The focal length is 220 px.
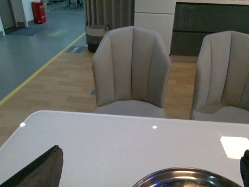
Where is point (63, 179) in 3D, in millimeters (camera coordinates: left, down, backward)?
(154, 217, -536)

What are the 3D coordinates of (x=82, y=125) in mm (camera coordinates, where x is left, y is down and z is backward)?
(145, 113, -746)

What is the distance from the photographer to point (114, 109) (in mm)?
1407

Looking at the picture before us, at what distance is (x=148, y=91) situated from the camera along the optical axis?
1449 millimetres

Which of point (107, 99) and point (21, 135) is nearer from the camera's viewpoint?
point (21, 135)

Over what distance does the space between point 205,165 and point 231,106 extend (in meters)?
1.007

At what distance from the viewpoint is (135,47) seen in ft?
4.521

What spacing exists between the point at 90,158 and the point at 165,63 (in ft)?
2.765

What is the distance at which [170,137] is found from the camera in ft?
2.242

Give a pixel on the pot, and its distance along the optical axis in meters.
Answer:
(174, 172), 0.368 meters

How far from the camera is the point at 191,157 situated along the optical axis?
60.4cm

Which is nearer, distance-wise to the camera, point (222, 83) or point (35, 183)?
point (35, 183)

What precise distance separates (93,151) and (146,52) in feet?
2.860

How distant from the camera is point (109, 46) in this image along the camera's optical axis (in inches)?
53.58

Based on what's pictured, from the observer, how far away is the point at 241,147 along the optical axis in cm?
64.2

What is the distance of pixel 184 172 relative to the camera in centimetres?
37.0
